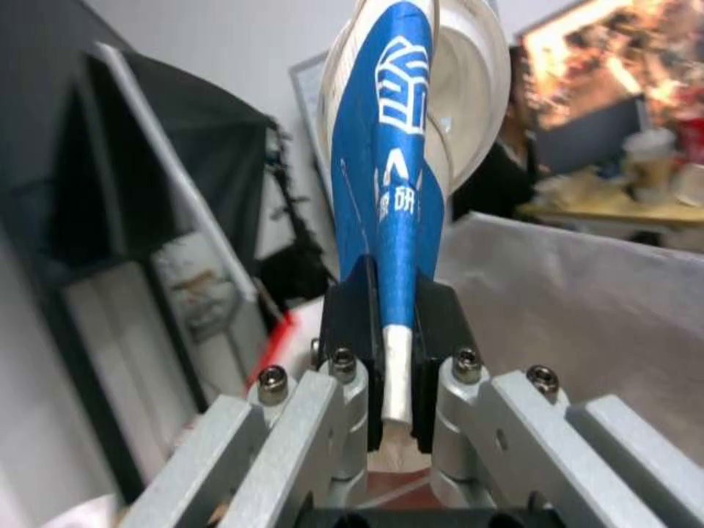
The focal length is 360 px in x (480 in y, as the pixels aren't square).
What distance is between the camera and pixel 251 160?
3.987 ft

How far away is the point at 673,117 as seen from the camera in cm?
95.8

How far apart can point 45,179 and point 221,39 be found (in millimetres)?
1840

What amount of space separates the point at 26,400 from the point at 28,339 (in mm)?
95

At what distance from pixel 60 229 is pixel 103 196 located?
0.471 feet

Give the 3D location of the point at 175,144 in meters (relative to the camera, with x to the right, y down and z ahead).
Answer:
(-0.519, -0.263, 1.030)

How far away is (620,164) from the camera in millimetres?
1044

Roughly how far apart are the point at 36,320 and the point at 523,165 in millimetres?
1556

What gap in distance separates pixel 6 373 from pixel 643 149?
148.9 cm

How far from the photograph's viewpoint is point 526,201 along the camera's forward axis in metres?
1.43

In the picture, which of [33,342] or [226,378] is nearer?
[33,342]

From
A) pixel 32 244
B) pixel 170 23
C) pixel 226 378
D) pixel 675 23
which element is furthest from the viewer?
pixel 170 23

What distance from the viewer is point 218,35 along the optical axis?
2.27 m

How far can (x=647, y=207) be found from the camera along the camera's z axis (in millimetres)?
1006

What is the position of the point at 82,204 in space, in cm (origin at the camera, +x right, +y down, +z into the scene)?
(-61.2, -10.1, 79.4)

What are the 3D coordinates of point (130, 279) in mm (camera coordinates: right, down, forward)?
(-669, 34, 1060)

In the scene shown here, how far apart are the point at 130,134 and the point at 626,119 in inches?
54.47

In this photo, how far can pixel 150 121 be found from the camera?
94.7 centimetres

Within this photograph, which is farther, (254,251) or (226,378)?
(226,378)

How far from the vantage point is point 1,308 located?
67.8 centimetres

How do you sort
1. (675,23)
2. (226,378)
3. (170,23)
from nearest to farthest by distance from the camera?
1. (675,23)
2. (226,378)
3. (170,23)

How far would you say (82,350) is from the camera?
0.74 meters

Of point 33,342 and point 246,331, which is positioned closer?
point 33,342
